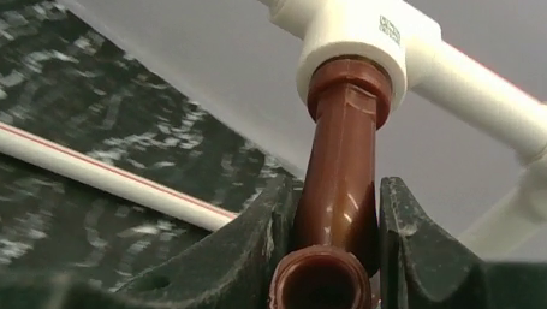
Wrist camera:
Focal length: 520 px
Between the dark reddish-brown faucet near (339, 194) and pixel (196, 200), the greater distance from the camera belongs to pixel (196, 200).
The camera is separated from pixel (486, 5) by 548 millimeters.
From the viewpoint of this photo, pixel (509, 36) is 556 millimeters away.
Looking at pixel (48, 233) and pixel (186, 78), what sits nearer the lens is pixel (48, 233).
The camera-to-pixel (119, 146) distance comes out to 610 millimeters.
